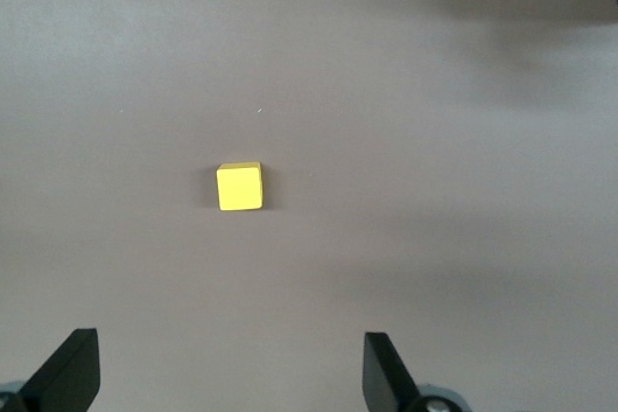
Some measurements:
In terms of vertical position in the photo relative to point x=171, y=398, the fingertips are further up.
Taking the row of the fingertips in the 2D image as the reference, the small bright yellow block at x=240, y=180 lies above it.
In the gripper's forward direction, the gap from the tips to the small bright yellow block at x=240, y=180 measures 36.1 cm.
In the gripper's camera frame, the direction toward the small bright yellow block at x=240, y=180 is up.
